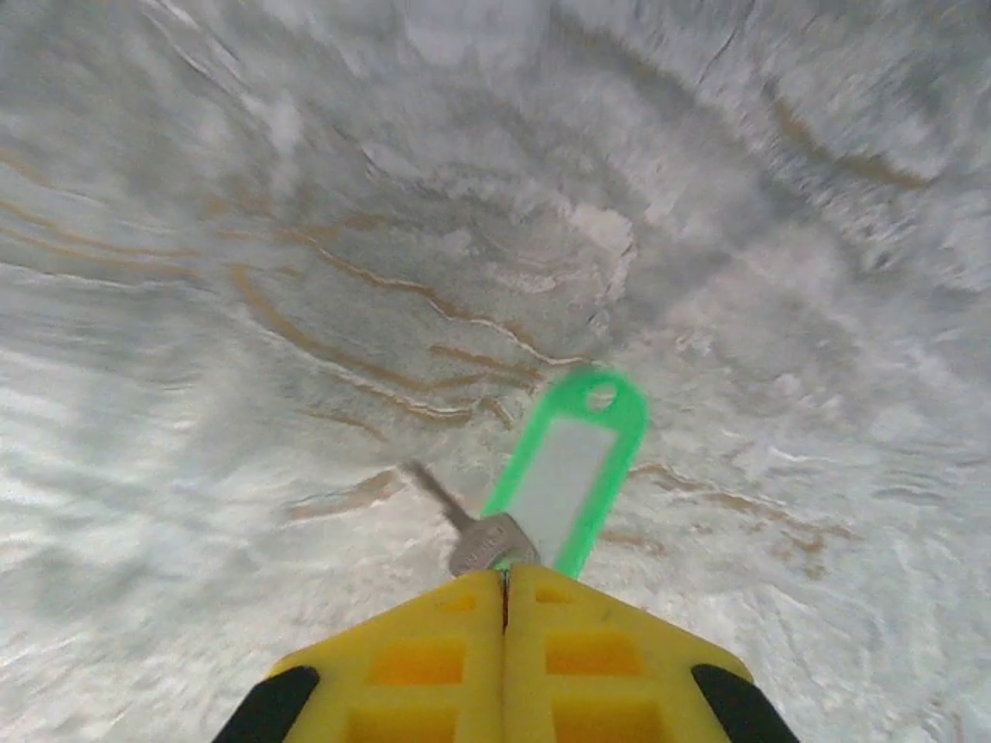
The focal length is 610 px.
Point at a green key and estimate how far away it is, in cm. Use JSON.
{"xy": [565, 466], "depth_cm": 12.4}
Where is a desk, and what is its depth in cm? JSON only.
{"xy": [234, 232], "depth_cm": 10.9}
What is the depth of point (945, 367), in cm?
12.8
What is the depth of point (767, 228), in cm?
11.7
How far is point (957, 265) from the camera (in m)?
0.12
